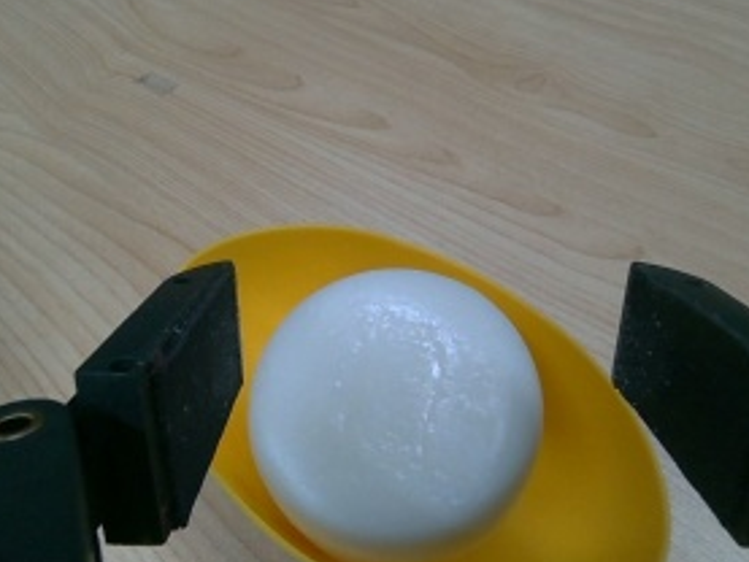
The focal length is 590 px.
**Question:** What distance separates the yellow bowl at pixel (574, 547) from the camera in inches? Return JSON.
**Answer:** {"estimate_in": 5}

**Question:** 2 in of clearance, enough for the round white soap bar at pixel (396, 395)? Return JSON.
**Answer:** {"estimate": false}

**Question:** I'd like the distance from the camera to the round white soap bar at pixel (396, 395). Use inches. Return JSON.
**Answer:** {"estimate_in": 5}

